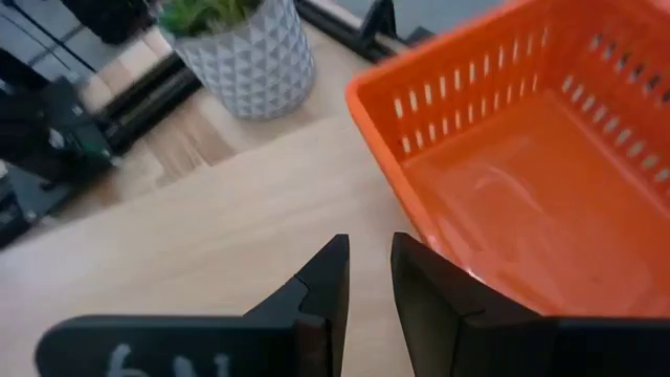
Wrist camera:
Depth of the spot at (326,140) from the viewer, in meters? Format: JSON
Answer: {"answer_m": 0.214}
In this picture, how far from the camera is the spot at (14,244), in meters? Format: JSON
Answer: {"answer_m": 0.425}
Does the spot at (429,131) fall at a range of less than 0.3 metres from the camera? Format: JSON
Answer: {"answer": true}
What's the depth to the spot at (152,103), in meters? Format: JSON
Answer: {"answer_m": 0.450}
